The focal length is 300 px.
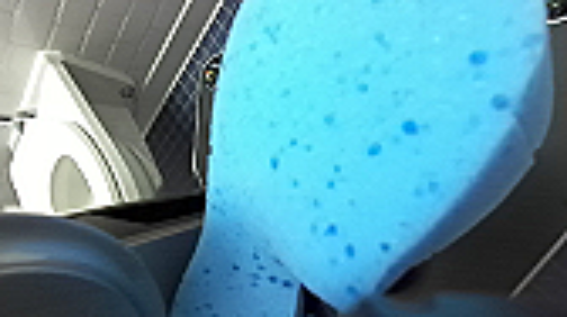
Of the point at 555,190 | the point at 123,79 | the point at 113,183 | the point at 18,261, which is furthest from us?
the point at 123,79

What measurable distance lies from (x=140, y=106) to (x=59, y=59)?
28.2cm

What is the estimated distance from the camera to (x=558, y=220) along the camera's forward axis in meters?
0.328

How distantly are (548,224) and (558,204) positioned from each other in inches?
1.00

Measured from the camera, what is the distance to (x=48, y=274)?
0.087 metres

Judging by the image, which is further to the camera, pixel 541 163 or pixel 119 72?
pixel 119 72

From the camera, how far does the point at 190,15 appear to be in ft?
3.128

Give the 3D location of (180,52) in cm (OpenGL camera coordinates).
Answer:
(-32.6, 37.5, -101.0)

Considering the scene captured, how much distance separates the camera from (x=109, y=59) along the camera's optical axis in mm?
888

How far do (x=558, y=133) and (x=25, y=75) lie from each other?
110.8 centimetres

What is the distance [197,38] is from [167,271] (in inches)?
39.51

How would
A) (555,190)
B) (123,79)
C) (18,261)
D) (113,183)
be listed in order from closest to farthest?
(18,261)
(555,190)
(113,183)
(123,79)

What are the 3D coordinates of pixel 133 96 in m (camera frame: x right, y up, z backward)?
(-0.472, 0.217, -0.977)

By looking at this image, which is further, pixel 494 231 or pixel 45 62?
pixel 45 62

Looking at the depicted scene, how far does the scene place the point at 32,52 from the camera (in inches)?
30.08

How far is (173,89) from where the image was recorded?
1052 millimetres

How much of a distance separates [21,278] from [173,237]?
0.259 feet

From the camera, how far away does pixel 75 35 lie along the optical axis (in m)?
0.797

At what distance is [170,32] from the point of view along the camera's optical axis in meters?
0.953

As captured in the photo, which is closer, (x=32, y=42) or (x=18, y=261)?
(x=18, y=261)

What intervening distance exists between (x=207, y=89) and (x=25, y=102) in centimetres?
58.5

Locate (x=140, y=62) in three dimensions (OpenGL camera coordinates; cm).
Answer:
(-43.9, 32.1, -95.2)

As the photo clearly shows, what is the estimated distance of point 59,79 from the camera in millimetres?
747
